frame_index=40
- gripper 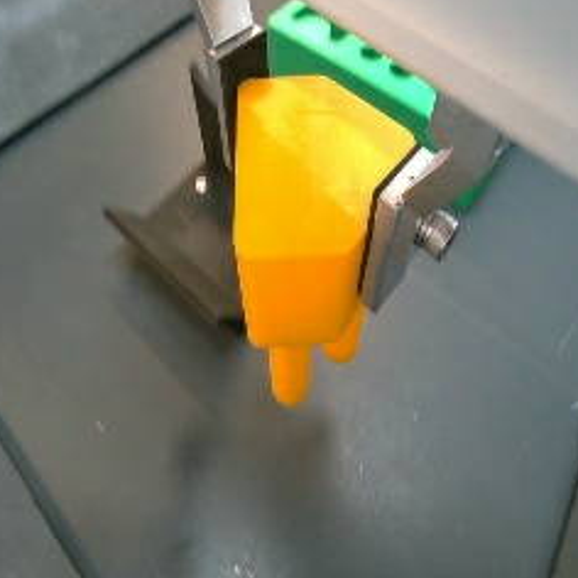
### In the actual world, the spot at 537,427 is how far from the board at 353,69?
0.250 meters

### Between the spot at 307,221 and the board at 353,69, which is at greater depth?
the board at 353,69

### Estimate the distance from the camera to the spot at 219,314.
0.238 meters

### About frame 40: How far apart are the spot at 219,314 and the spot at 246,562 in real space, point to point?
0.107 meters

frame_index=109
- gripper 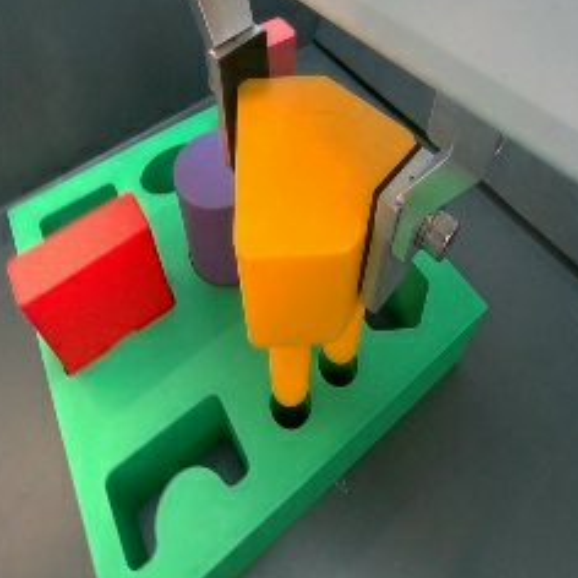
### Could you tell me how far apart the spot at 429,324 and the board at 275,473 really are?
0.110 meters

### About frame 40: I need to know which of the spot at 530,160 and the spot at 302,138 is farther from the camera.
the spot at 530,160

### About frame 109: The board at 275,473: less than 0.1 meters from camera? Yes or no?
no

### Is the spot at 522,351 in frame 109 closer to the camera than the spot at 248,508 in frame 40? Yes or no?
no

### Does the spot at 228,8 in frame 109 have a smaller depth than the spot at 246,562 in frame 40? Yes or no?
yes

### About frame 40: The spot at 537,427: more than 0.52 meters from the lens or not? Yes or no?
no

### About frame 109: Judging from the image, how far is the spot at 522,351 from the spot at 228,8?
0.258 meters

